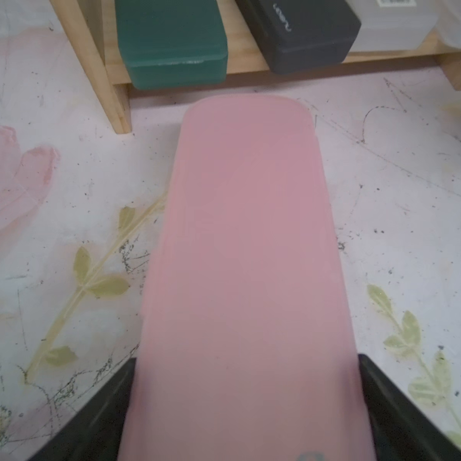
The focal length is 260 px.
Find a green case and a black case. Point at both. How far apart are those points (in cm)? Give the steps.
Green case: at (172, 42), depth ≈ 16.3 cm
Black case: at (305, 32), depth ≈ 17.8 cm
Gap across the image ≈ 8.9 cm
Depth gap = 17.8 − 16.3 = 1.5 cm
Straight-line distance = √(gap across the image² + depth gap²) = √(8.9² + 1.5²) = 9.0 cm
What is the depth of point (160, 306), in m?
0.093
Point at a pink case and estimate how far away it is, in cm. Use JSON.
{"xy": [247, 385], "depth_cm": 8.2}
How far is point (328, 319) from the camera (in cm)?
9.3
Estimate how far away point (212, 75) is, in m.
0.181
